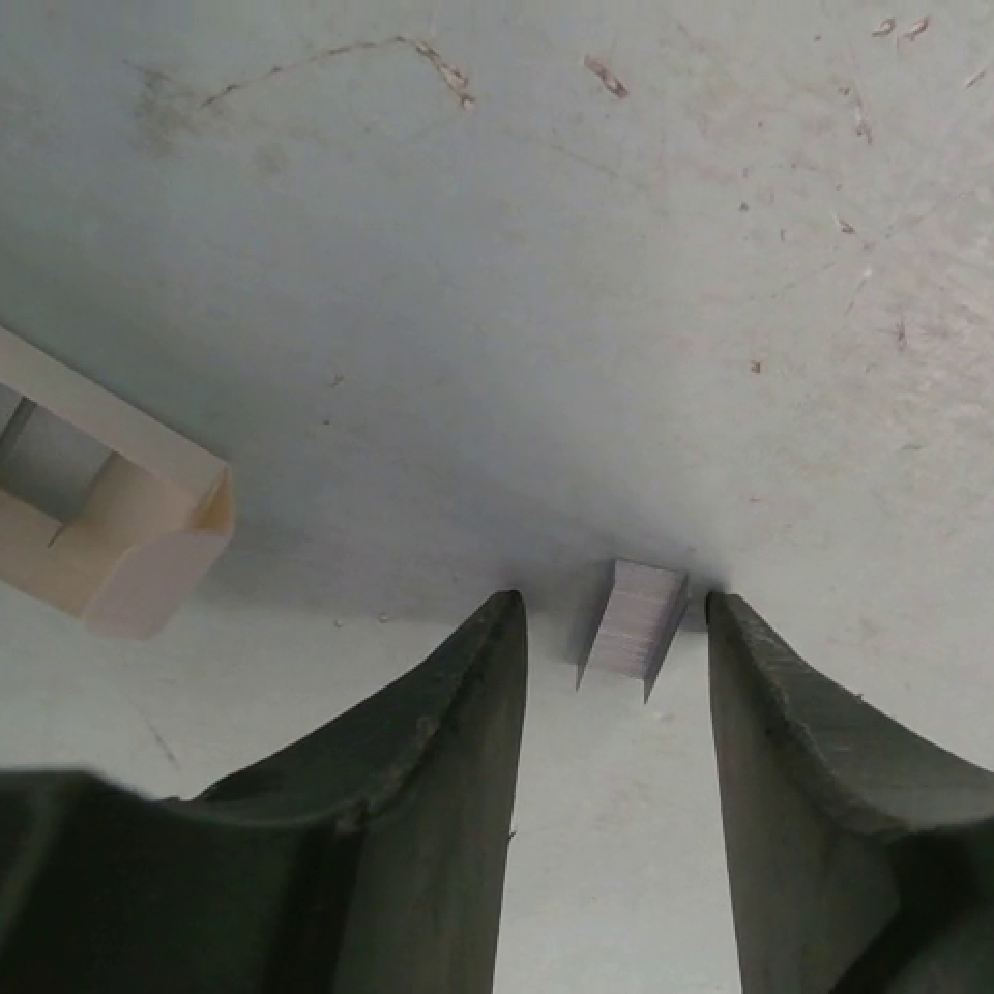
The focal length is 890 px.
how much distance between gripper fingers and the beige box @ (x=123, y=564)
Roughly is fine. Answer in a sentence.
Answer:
I'd put it at 3 inches.
